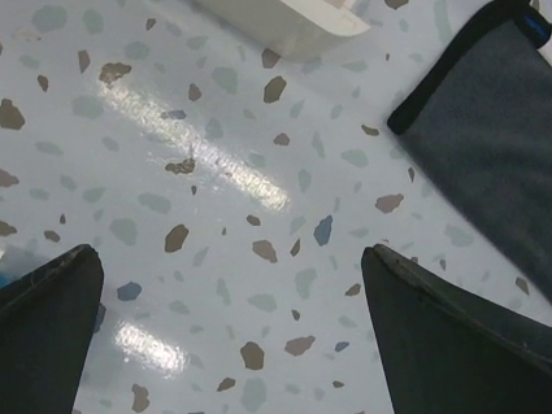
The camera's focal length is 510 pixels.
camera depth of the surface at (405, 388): 0.116 meters
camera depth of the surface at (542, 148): 0.399 meters
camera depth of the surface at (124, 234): 0.323 meters
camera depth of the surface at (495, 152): 0.386 meters
